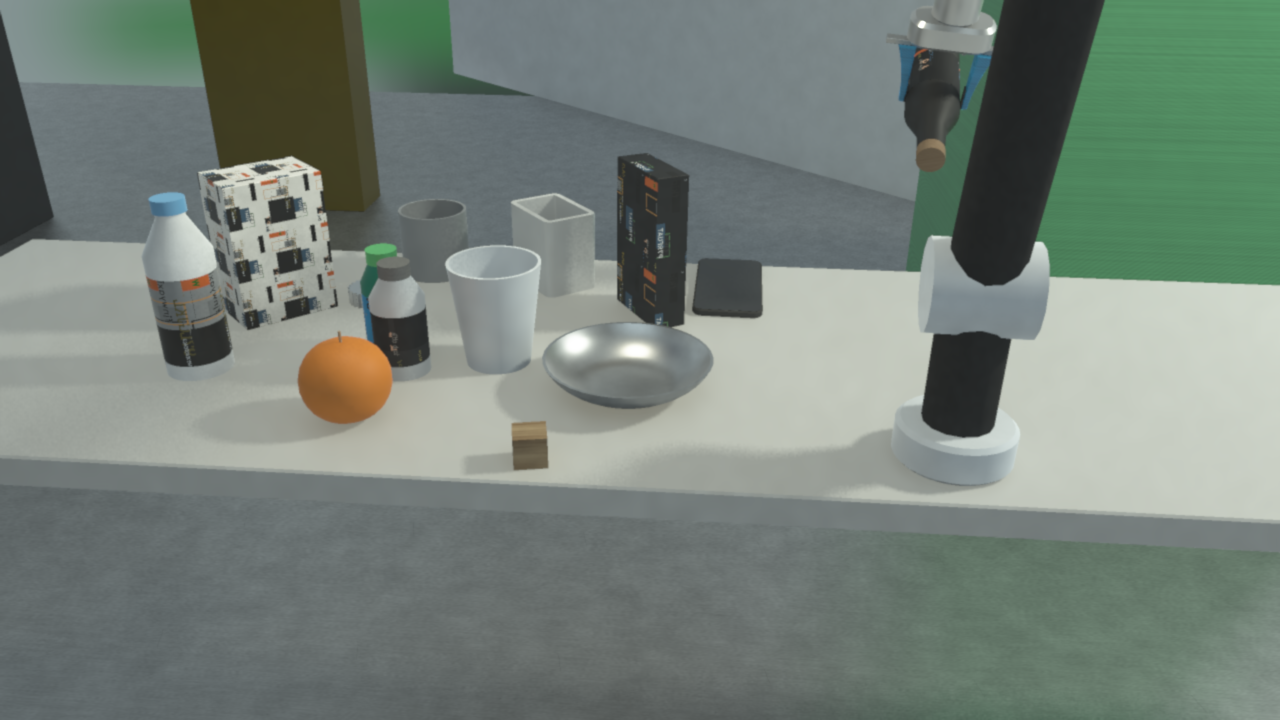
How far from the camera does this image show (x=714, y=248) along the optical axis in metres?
3.297

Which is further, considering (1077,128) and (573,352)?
(1077,128)

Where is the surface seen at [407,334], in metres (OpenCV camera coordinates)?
(-0.217, -0.024, 0.940)

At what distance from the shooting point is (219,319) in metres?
0.952

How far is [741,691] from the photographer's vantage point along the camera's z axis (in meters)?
1.544

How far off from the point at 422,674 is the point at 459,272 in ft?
2.759

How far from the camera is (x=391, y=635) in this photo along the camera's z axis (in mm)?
1646

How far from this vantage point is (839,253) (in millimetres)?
3268

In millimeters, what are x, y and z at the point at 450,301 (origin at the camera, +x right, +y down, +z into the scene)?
(-214, -66, 1133)

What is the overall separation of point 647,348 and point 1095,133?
3.621ft

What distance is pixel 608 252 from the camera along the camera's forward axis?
3.253 metres

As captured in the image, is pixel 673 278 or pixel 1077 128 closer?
pixel 673 278

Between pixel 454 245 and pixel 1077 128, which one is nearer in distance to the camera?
pixel 454 245

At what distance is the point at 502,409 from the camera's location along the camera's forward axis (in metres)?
0.913

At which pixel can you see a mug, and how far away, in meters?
(432, 236), 1.155 meters

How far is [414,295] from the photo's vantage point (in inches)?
36.81

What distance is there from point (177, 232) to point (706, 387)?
50.3cm

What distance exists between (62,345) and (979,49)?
0.994m
